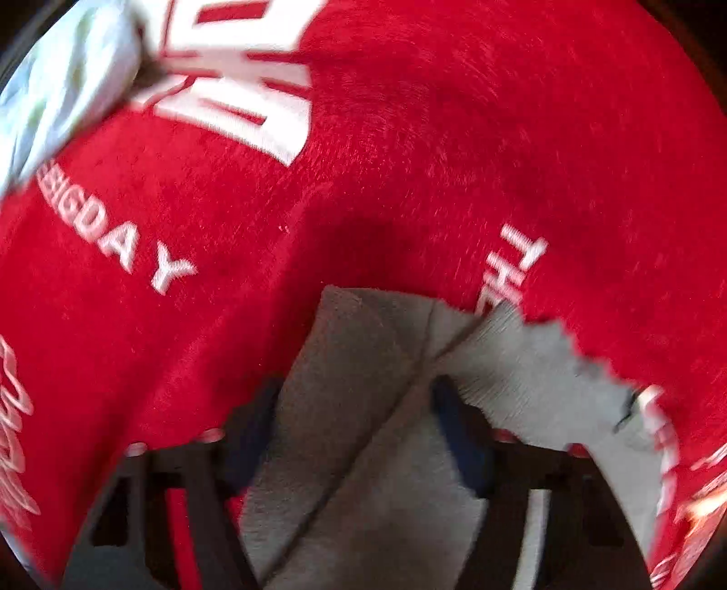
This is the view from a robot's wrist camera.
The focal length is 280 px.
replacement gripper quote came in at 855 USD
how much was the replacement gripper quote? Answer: 855 USD
Determine whether pixel 233,446 is positioned at a distance of less than 0.04 m from the camera. Answer: no
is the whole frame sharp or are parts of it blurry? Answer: parts are blurry
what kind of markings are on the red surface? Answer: white lettering and graphics
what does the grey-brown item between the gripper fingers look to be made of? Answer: It looks like soft woven or knit fabric.
Say the depth of the beige garment at 363,408. Answer in m. Leave out the unit. Answer: 0.103
How distant is the beige garment at 363,408 from pixel 233,446 (m)? Leave out the unit. Answer: 0.052
Give the depth of pixel 178,344 relative to the camera. Answer in m. Leave out the unit. Answer: 0.128
